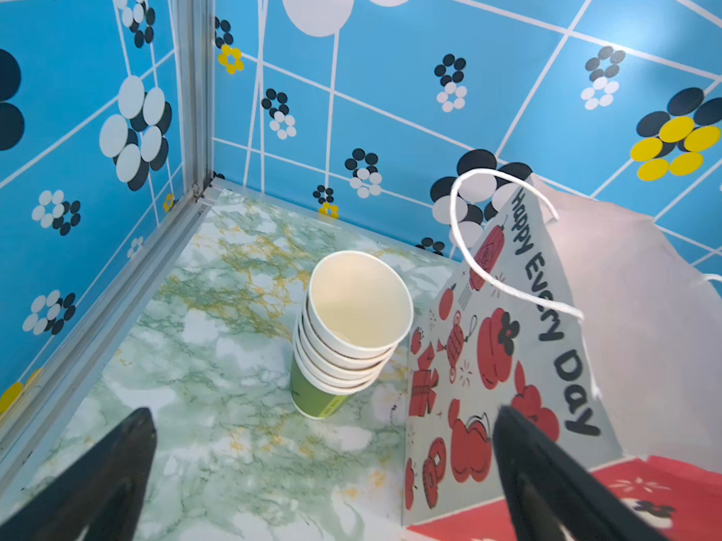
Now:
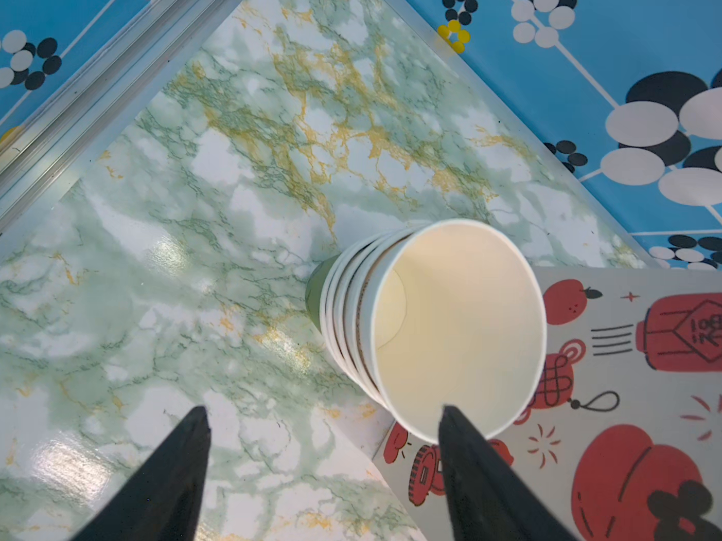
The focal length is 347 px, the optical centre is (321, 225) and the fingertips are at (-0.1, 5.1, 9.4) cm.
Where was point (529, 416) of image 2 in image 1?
[454, 368]
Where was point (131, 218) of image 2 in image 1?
[143, 390]
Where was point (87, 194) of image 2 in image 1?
[107, 384]
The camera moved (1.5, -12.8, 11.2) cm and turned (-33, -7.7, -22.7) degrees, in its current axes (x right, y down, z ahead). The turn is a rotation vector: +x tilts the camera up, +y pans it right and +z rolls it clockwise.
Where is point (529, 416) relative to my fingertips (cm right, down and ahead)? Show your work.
Same point in image 1: (454, 368)
Lens distortion: small
With the camera's turn undone = (454, 368) rotated by (33, 7.7, 22.7) degrees = (469, 214)
Parallax in y = 214 − 416 = -202 px
Pixels from centre = 214 − 225 = -11 px
Depth = (focal length × move down − pixels from centre × move ahead) / parallax = (347 × (-12.8) − (-11) × 11.2) / (-202) = (-4441.6 − (-123.2)) / (-202) = -4318.4 / (-202) = 21.4 cm
Right of the camera ≈ 12.8 cm
Down from the camera ≈ 11.1 cm
Offset = (right, down, depth) − fingertips = (12.8, 11.1, 21.4) − (-0.1, 5.1, 9.4) = (12.9, 6.0, 12.0) cm
If I closed now, would that point be between the fingertips? no
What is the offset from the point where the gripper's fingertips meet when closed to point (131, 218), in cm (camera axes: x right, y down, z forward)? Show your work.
Same point in image 1: (143, 390)
Lens distortion: small, but non-square pixels can throw off triangulation
Depth ≈ 28.0 cm
Right of the camera = (x − centre x) × depth / focal length = (131 − 321) × 28.0 / 347 = -15.3 cm
Down from the camera = (y − centre y) × depth / focal length = (218 − 225) × 28.0 / 347 = -0.6 cm
Offset = (right, down, depth) − fingertips = (-15.3, -0.6, 28.0) − (-0.1, 5.1, 9.4) = (-15.2, -5.7, 18.6) cm
If I closed now, would that point be between the fingertips? no
